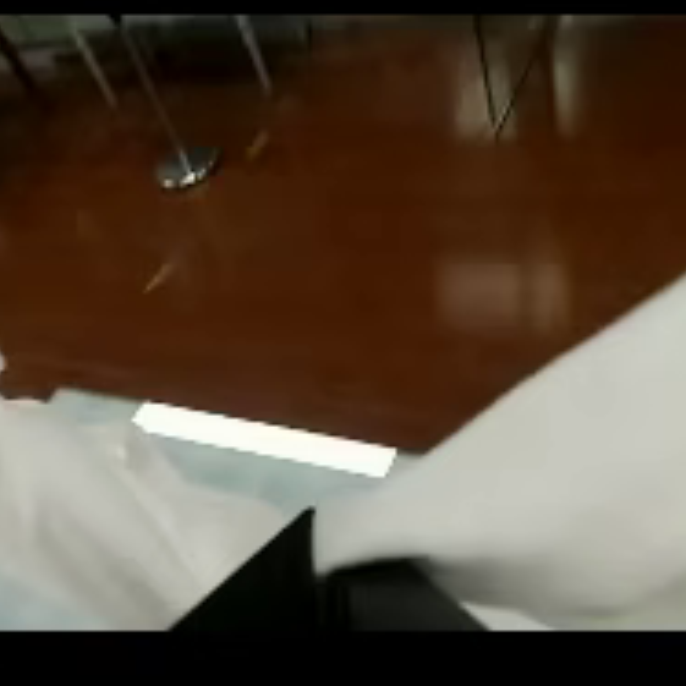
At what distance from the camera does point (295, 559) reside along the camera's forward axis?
6.31 inches

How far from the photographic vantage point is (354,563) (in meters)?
0.158

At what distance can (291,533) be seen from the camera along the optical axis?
0.177 meters

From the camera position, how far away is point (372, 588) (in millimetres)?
148

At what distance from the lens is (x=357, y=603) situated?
0.480ft

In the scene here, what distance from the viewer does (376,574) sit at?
0.506 ft
